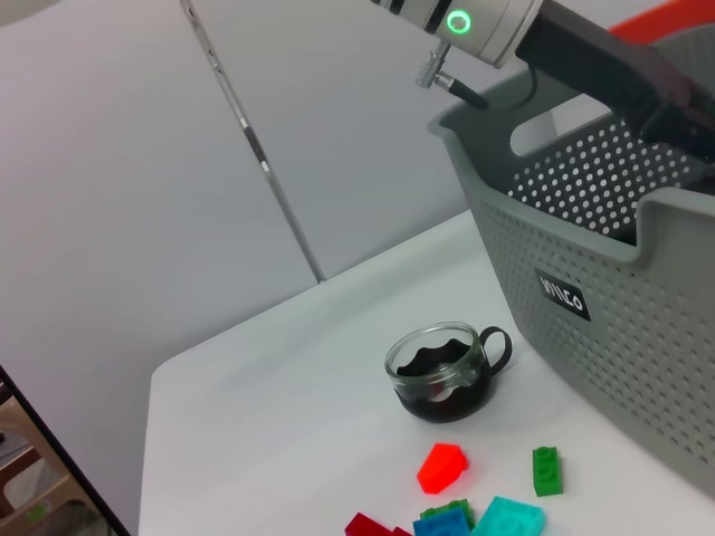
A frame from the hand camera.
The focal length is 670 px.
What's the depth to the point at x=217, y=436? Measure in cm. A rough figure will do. About 63 centimeters.
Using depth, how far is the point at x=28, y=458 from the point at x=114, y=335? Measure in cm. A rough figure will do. About 143 centimeters.
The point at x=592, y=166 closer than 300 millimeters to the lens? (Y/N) N.
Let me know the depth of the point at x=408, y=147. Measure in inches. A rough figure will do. About 32 inches.
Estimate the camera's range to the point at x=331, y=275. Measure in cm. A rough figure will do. About 84 centimeters.
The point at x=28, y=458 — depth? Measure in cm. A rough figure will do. About 200 centimeters.
